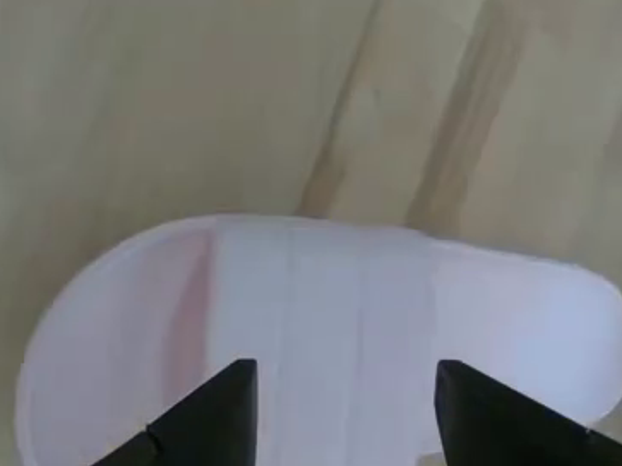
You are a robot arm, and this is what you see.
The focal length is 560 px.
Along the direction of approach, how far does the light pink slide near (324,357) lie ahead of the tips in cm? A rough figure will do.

6

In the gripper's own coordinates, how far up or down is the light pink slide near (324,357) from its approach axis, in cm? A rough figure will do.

down by 2

